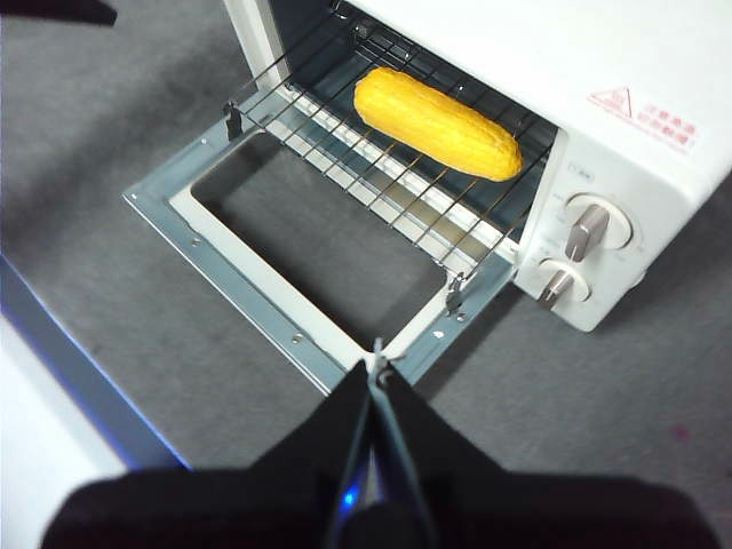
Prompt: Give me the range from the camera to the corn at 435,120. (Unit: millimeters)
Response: 356 millimetres

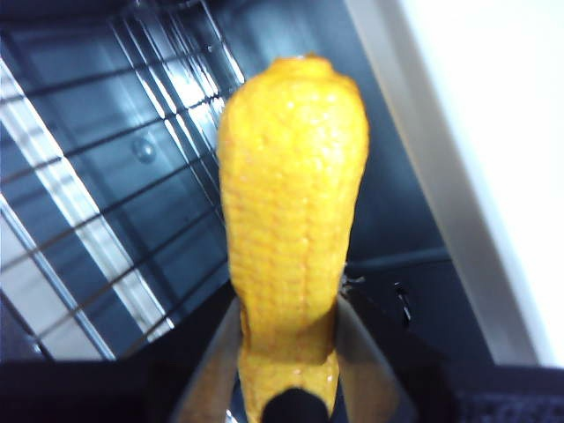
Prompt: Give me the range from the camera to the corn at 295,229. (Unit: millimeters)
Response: 95 millimetres

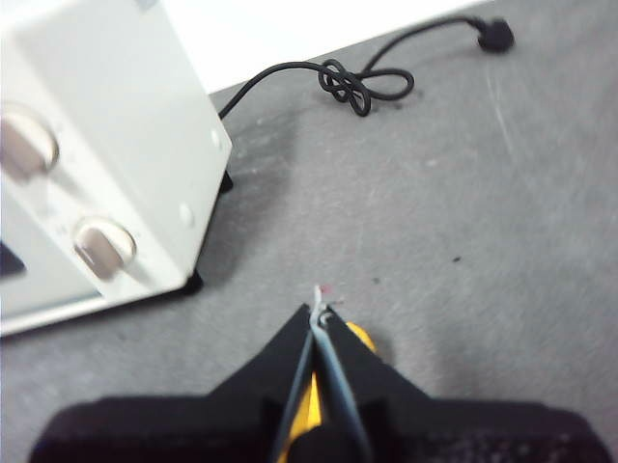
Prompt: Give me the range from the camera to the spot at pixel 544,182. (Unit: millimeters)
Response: 309 millimetres

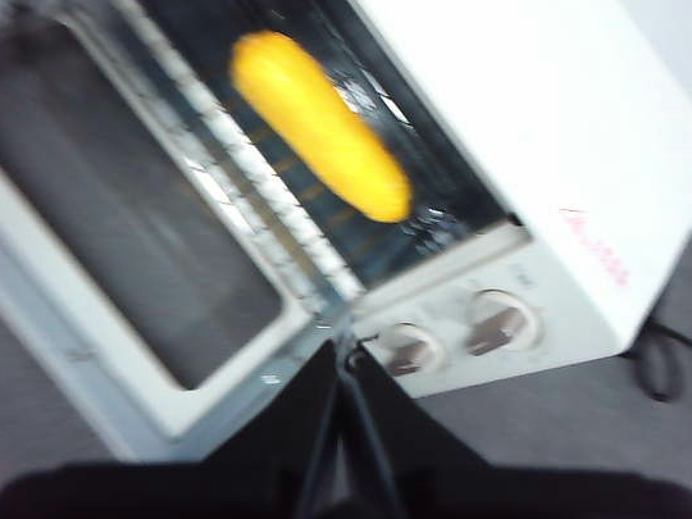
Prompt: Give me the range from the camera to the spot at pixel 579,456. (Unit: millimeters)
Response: 516 millimetres

